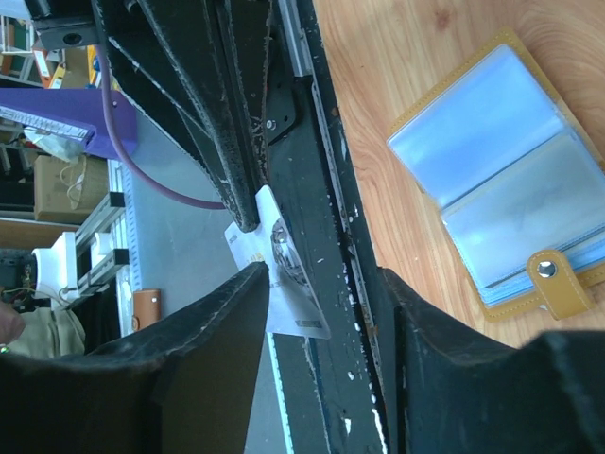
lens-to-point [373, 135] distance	33.8cm
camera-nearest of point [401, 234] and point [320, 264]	point [401, 234]
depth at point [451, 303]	27.8cm
